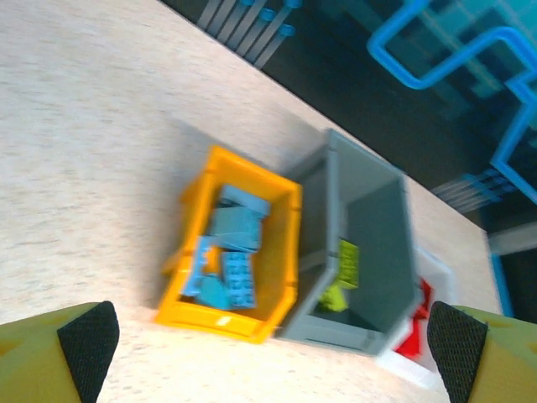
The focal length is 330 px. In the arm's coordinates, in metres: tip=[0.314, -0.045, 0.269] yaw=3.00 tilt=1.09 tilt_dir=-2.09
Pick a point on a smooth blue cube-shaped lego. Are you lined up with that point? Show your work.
Smooth blue cube-shaped lego: at (202, 256)
Going straight down, the gripper lands at: (101, 355)
Error right in the image ≈ 0.071 m
Error up in the image ≈ 0.097 m
Image right, in the arm's axes = (cos(yaw), sin(yaw)) = (cos(3.00), sin(3.00)) = (-0.990, 0.141)
Image up, in the arm's axes = (-sin(yaw), cos(yaw)) = (-0.141, -0.990)
Move = error right × image right + error up × image up = 0.071 × (-0.990, 0.141) + 0.097 × (-0.141, -0.990) = (-0.084, -0.086) m
New position = tip + move = (0.314, -0.045) + (-0.084, -0.086) = (0.230, -0.131) m
Distance to move = √((-0.084)² + (-0.086)²) = 0.120 m
Lined up (within 0.02 m)? 0.120 ≥ 0.02, so no
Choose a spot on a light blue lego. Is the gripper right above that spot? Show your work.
Light blue lego: at (236, 262)
Going straight down, the gripper lands at: (101, 355)
Error right in the image ≈ 0.116 m
Error up in the image ≈ 0.101 m
Image right, in the arm's axes = (cos(yaw), sin(yaw)) = (cos(3.00), sin(3.00)) = (-0.990, 0.141)
Image up, in the arm's axes = (-sin(yaw), cos(yaw)) = (-0.141, -0.990)
Move = error right × image right + error up × image up = 0.116 × (-0.990, 0.141) + 0.101 × (-0.141, -0.990) = (-0.129, -0.084) m
New position = tip + move = (0.314, -0.045) + (-0.129, -0.084) = (0.185, -0.129) m
Distance to move = √((-0.129)² + (-0.084)²) = 0.154 m
Lined up (within 0.02 m)? 0.154 ≥ 0.02, so no
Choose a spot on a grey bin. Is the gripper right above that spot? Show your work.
Grey bin: at (353, 191)
Going straight down, the gripper lands at: (101, 355)
Error right in the image ≈ 0.306 m
Error up in the image ≈ 0.249 m
Image right, in the arm's axes = (cos(yaw), sin(yaw)) = (cos(3.00), sin(3.00)) = (-0.990, 0.141)
Image up, in the arm's axes = (-sin(yaw), cos(yaw)) = (-0.141, -0.990)
Move = error right × image right + error up × image up = 0.306 × (-0.990, 0.141) + 0.249 × (-0.141, -0.990) = (-0.338, -0.203) m
New position = tip + move = (0.314, -0.045) + (-0.338, -0.203) = (-0.024, -0.248) m
Distance to move = √((-0.338)² + (-0.203)²) = 0.394 m
Lined up (within 0.02 m)? 0.394 ≥ 0.02, so no
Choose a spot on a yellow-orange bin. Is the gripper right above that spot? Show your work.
Yellow-orange bin: at (274, 264)
Going straight down, the gripper lands at: (101, 355)
Error right in the image ≈ 0.148 m
Error up in the image ≈ 0.097 m
Image right, in the arm's axes = (cos(yaw), sin(yaw)) = (cos(3.00), sin(3.00)) = (-0.990, 0.141)
Image up, in the arm's axes = (-sin(yaw), cos(yaw)) = (-0.141, -0.990)
Move = error right × image right + error up × image up = 0.148 × (-0.990, 0.141) + 0.097 × (-0.141, -0.990) = (-0.160, -0.075) m
New position = tip + move = (0.314, -0.045) + (-0.160, -0.075) = (0.154, -0.120) m
Distance to move = √((-0.160)² + (-0.075)²) = 0.177 m
Lined up (within 0.02 m)? 0.177 ≥ 0.02, so no
